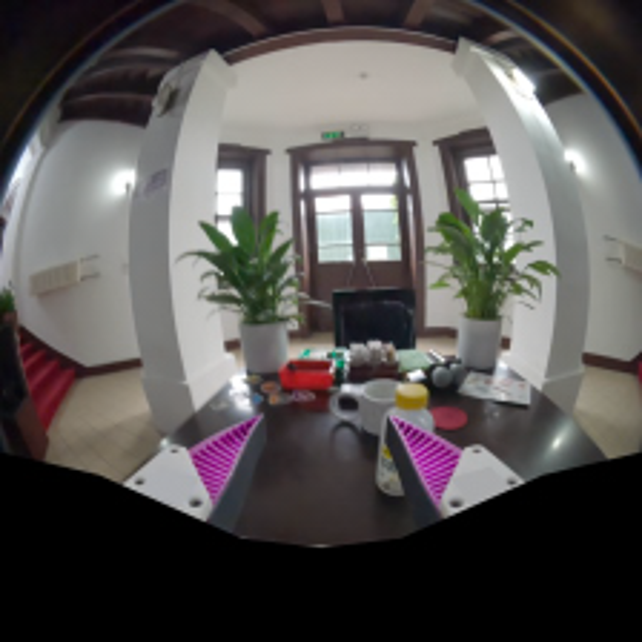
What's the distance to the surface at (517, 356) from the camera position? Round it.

126 centimetres

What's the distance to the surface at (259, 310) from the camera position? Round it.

77 centimetres

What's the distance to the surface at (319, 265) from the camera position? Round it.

393 centimetres

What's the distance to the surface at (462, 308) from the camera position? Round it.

328 centimetres

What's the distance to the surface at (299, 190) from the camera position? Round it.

340 centimetres

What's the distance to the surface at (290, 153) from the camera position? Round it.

320 centimetres

